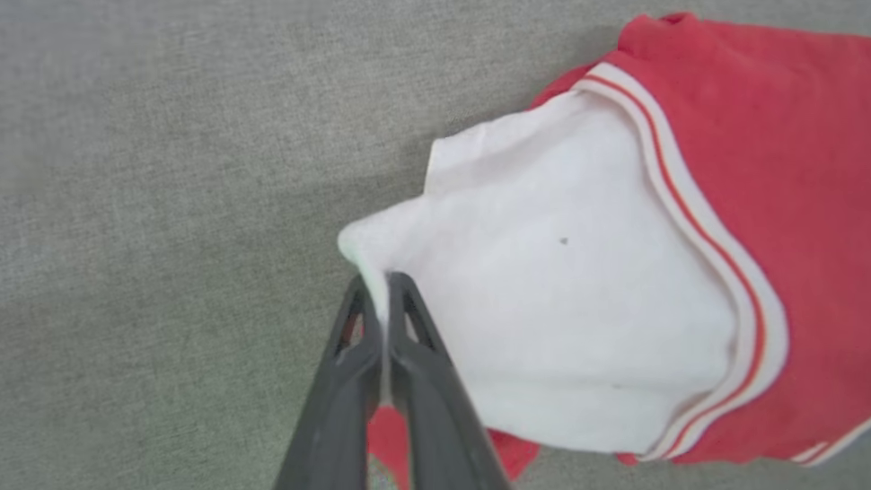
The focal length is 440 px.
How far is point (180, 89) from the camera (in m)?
0.180
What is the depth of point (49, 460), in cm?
14.8
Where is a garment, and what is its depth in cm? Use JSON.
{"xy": [736, 310], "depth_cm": 15.1}
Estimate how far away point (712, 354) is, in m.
0.149
